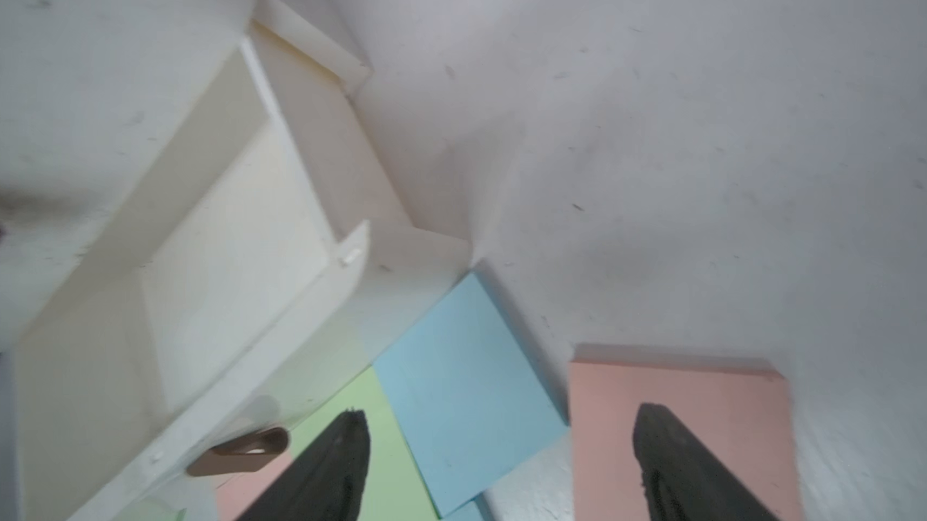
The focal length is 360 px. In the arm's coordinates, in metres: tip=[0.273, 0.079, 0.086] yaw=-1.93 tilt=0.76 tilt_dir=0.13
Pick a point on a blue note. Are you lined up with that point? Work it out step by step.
Blue note: at (465, 381)
Spot straight below the gripper: (546, 367)
Gap right in the picture ≈ -0.035 m
Gap up in the picture ≈ -0.008 m
Picture right, in the arm's axes = (cos(yaw), sin(yaw)) = (cos(-1.93), sin(-1.93)) = (-0.352, -0.936)
Picture up, in the arm's axes = (-sin(yaw), cos(yaw)) = (0.936, -0.352)
Move = gap right * picture right + gap up * picture up = -0.035 * (-0.352, -0.936) + (-0.008) * (0.936, -0.352) = (0.005, 0.036) m
Goal = tip + move = (0.273, 0.079) + (0.005, 0.036) = (0.278, 0.115) m
Length of the move = sqrt(0.005^2 + 0.036^2) = 0.036 m
Lined up (within 0.02 m)? 0.036 >= 0.02, so no
